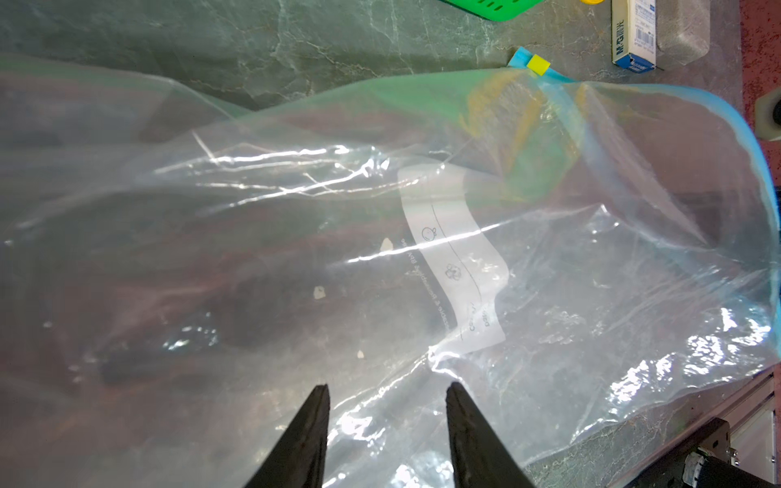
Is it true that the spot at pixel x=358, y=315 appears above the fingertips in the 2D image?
yes

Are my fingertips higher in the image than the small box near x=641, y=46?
no

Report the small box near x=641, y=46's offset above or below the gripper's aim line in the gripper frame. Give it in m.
0.127m up

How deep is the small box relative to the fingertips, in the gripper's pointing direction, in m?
0.255m

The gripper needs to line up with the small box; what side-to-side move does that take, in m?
0.247m to the right

